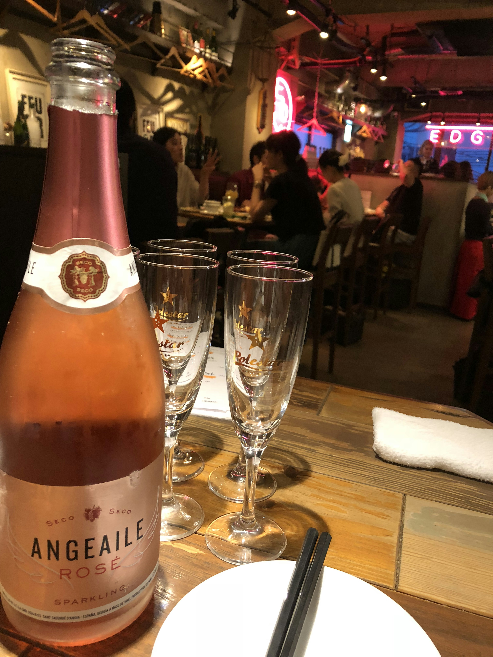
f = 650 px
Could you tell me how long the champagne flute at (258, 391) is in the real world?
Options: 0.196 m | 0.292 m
0.196 m
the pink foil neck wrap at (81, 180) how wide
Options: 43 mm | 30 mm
43 mm
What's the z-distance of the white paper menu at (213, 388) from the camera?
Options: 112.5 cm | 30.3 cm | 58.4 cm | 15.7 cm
58.4 cm
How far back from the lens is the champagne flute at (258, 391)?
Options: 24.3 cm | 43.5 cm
43.5 cm
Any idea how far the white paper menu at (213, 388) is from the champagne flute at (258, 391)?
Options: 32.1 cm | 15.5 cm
15.5 cm
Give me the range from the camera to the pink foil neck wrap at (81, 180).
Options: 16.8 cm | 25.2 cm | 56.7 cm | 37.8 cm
37.8 cm
